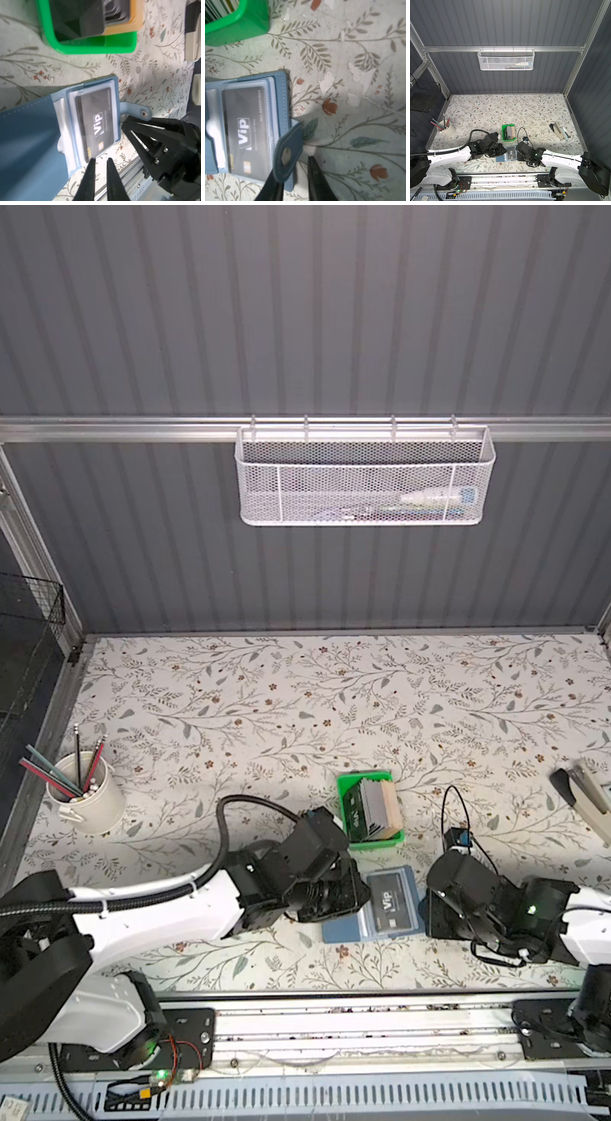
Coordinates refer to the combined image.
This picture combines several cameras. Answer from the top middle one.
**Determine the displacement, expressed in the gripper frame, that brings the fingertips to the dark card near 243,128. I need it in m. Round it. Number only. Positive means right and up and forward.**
(-0.05, 0.01, 0.03)

